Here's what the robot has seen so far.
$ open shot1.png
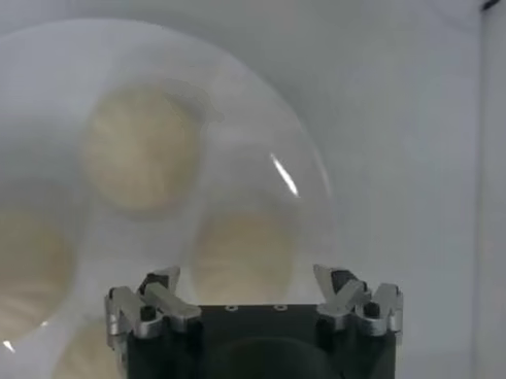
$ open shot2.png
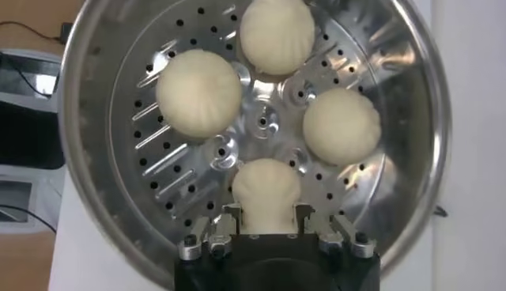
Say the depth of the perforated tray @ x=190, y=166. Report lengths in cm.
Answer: 23.6 centimetres
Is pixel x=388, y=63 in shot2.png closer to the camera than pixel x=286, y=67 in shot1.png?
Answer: Yep
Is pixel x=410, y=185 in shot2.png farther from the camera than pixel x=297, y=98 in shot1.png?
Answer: Nope
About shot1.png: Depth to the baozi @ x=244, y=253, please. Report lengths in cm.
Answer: 26.6 centimetres
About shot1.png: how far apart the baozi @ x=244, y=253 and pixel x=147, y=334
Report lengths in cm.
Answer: 13.6 centimetres
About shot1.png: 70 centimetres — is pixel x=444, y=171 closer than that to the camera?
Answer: Yep
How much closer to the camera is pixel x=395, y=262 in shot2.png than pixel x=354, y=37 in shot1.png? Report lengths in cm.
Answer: 11.0 centimetres
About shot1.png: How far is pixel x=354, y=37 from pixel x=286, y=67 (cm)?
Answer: 7.1 centimetres
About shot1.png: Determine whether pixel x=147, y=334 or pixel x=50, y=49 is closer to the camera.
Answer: Pixel x=147, y=334
